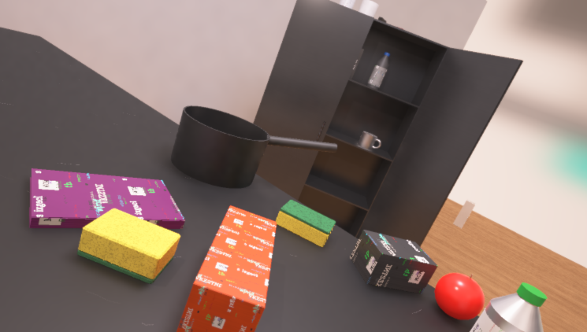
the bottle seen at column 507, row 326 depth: 452mm
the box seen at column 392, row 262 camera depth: 601mm
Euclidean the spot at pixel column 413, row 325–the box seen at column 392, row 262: 99mm
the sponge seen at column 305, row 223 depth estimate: 666mm
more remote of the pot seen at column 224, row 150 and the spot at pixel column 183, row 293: The pot seen at column 224, row 150
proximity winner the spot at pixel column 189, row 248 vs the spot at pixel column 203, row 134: The spot at pixel column 189, row 248
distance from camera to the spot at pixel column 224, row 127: 899mm
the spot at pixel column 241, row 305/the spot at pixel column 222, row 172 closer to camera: The spot at pixel column 241, row 305
